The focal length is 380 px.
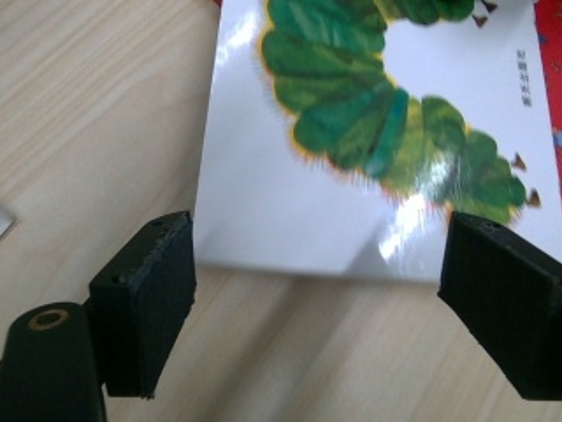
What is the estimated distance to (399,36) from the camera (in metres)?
0.141

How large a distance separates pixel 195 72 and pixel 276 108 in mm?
46

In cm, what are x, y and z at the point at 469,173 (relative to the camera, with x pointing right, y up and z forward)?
(6.8, 1.4, 13.5)

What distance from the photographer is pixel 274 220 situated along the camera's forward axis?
0.393 ft

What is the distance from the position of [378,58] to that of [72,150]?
0.377 ft

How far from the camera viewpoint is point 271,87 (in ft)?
0.420

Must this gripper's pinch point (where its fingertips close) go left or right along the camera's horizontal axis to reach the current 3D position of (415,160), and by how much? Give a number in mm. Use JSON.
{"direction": "right", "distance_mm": 35}

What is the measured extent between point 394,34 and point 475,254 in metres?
0.094

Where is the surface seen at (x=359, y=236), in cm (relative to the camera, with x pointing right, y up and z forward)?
(2.5, -0.8, 12.3)

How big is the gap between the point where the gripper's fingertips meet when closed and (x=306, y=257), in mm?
10

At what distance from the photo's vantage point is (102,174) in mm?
137

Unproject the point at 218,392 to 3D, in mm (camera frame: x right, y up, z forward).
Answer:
(-21, -61, 128)

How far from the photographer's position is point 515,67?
0.149 meters

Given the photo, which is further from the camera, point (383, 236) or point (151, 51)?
point (151, 51)

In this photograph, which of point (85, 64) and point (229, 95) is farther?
point (85, 64)

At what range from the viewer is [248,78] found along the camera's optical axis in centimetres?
12.7

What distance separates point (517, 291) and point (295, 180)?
0.069 metres

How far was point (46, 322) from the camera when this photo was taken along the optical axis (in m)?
0.065

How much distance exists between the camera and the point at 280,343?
0.135m

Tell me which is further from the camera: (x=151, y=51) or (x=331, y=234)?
(x=151, y=51)

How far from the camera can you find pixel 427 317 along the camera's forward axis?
0.145 m

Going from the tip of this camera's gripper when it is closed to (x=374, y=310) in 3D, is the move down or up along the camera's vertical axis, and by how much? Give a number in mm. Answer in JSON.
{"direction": "down", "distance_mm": 30}

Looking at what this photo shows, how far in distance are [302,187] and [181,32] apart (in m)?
0.086

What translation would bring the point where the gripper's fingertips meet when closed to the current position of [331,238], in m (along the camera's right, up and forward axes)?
(0.005, -0.001, 0.008)

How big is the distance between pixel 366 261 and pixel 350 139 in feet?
0.133
